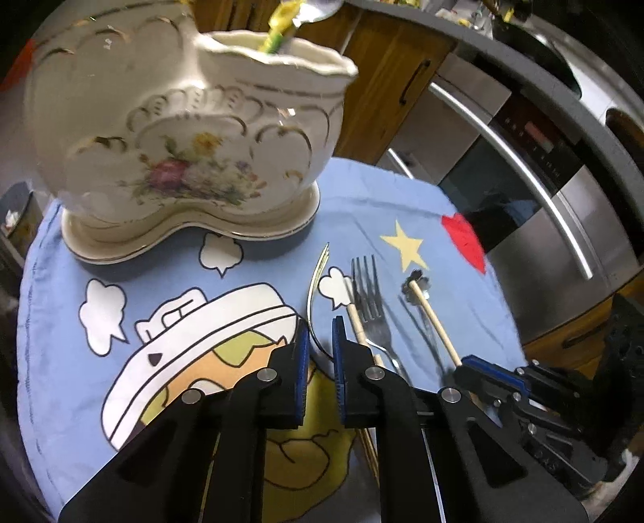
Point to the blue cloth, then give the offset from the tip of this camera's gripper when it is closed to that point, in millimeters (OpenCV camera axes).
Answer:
(362,209), offset (36, -84, 83)

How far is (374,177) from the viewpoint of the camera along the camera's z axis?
249 millimetres

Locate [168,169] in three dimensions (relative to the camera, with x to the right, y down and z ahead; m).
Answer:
(-0.067, -0.042, 0.087)

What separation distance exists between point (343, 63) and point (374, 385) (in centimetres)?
14.4

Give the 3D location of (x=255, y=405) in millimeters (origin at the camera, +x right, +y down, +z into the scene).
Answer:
(-20, 42, 63)

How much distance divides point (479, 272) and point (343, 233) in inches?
6.81

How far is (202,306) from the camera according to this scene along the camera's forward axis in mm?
129

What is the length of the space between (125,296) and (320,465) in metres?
0.15

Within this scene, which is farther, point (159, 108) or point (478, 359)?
point (478, 359)

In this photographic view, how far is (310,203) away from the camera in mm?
170

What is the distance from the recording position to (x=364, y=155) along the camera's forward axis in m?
0.72

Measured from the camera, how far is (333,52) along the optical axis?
0.10 m

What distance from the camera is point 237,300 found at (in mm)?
140

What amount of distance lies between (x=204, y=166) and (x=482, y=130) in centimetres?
47.0

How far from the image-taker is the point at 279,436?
0.350 ft

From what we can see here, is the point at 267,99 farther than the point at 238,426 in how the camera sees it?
Yes

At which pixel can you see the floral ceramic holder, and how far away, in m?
[181, 133], 0.076 m

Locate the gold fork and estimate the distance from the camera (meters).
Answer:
(316, 282), 0.166 meters

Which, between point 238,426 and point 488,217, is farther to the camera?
point 488,217

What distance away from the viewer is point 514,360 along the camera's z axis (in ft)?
0.63
